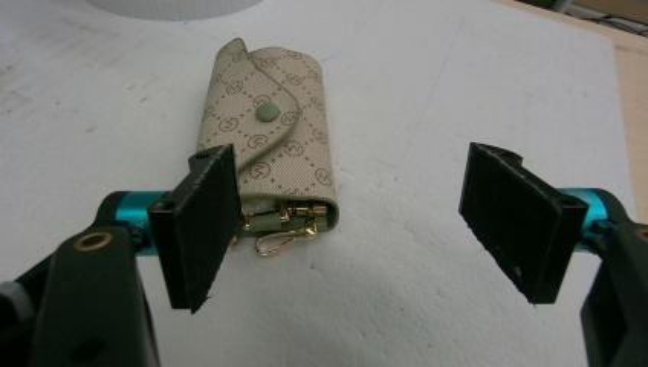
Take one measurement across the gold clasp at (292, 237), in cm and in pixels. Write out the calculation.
Physical size ≈ 2.7 cm
Edges: (257, 249), (317, 229)
Size in pixels = √((317 - 257)² + (249 - 229)²) = 63 px
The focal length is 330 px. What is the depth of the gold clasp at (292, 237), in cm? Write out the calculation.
Distance from the camera = focal length · physical size / size in pixels = 330 · 2.7 / 63 = 14.1 cm
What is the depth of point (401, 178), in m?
0.17
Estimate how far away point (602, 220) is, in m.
0.08
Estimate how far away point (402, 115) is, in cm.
20.4
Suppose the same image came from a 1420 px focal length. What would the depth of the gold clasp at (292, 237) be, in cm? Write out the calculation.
Distance from the camera = focal length · physical size / size in pixels = 1420 · 2.7 / 63 = 60.9 cm
